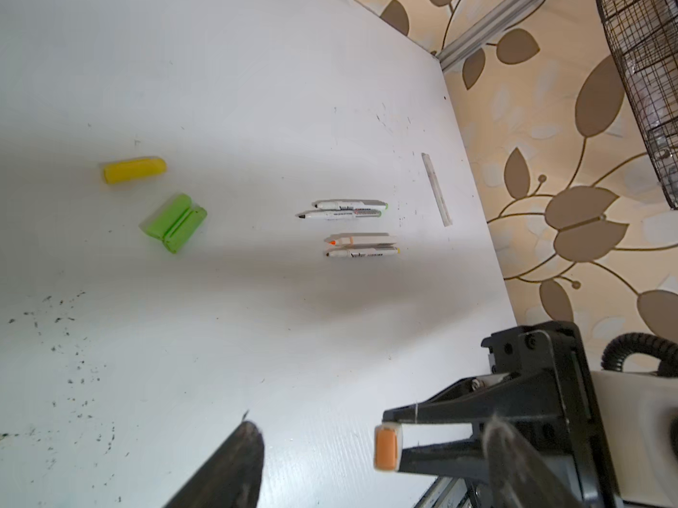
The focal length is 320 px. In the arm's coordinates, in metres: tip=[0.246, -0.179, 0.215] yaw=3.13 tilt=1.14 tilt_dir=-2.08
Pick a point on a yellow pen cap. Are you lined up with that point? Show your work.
Yellow pen cap: pixel (135, 169)
Spot straight below the gripper: (157, 438)
Gap right in the picture ~ -0.063 m
Gap up in the picture ~ 0.169 m
Picture right, in the arm's axes = (cos(yaw), sin(yaw)) = (cos(3.13), sin(3.13)) = (-1.000, 0.012)
Picture up, in the arm's axes = (-sin(yaw), cos(yaw)) = (-0.012, -1.000)
Move = gap right * picture right + gap up * picture up = -0.063 * (-1.000, 0.012) + 0.169 * (-0.012, -1.000) = (0.061, -0.170) m
New position = tip + move = (0.246, -0.179) + (0.061, -0.170) = (0.307, -0.349) m
Distance to move = sqrt(0.061**2 + (-0.170)**2) = 0.181 m
Lined up (within 0.02 m)? 0.181 >= 0.02, so no
